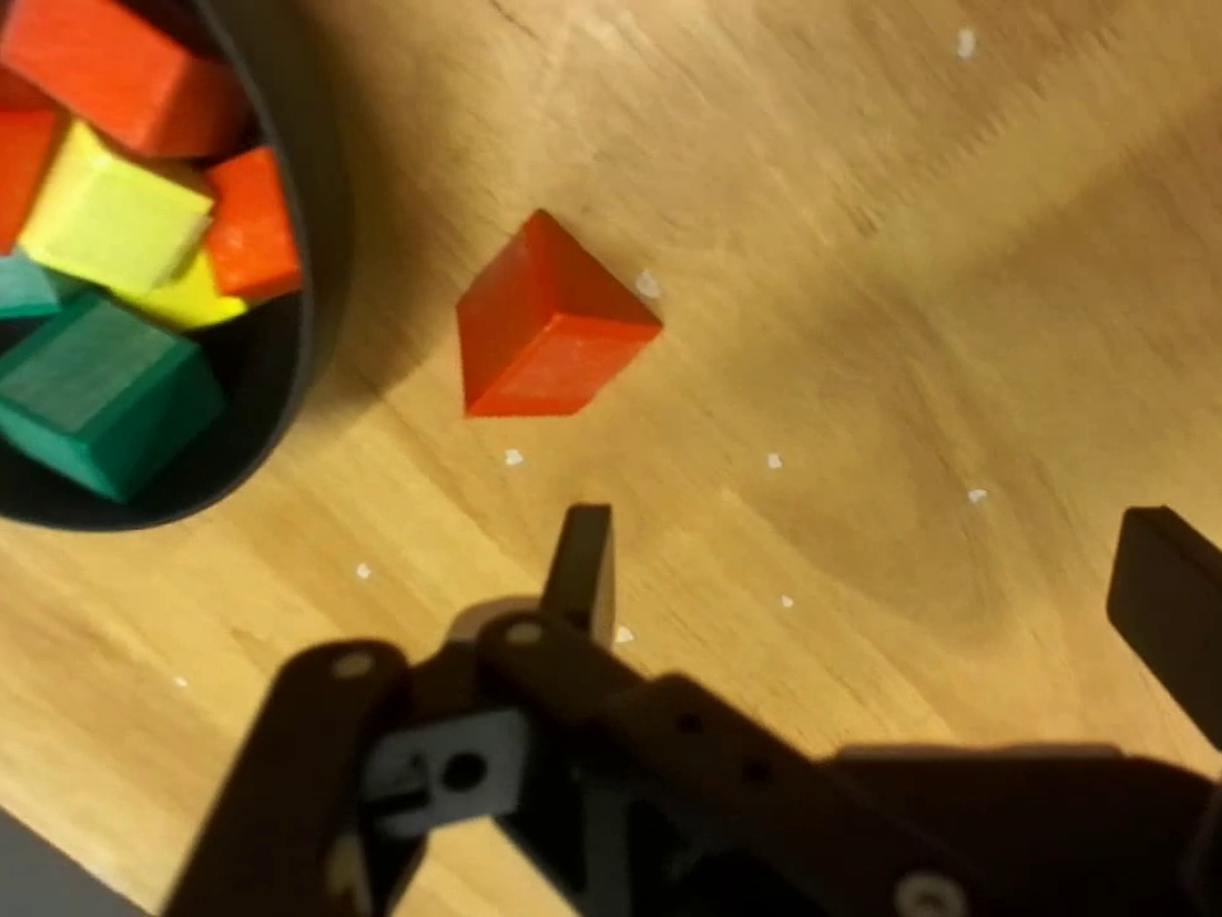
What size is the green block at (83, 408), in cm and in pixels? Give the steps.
True span: about 4.6 cm
Edges: (31, 457), (165, 331)
Apparent span = sqrt((165 - 31)^2 + (457 - 331)^2) = 184 px
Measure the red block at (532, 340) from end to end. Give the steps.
True span: about 5.3 cm
Edges: (466, 411), (603, 266)
Apparent span = sqrt((603 - 466)^2 + (411 - 266)^2) = 199 px
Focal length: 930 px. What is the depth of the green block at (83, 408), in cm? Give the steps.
Distance from the camera = focal length * true span / apparent span = 930 * 4.6 / 184 = 23.2 cm
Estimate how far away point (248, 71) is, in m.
0.179
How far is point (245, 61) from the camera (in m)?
0.179
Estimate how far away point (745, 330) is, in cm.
25.6
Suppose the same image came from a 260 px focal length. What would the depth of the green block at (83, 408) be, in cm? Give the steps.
Distance from the camera = focal length * true span / apparent span = 260 * 4.6 / 184 = 6.5 cm
